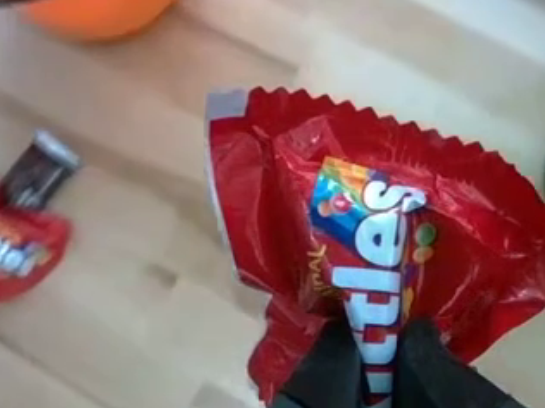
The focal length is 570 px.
1. To centre the dark brown PayDay bar in the frame, would a right or left pan of the camera help?
A. right
B. left
B
2. Suppose the image is cut down the middle and the two halves trade places. Would the dark brown PayDay bar then sit in the right-hand half?
A. yes
B. no
A
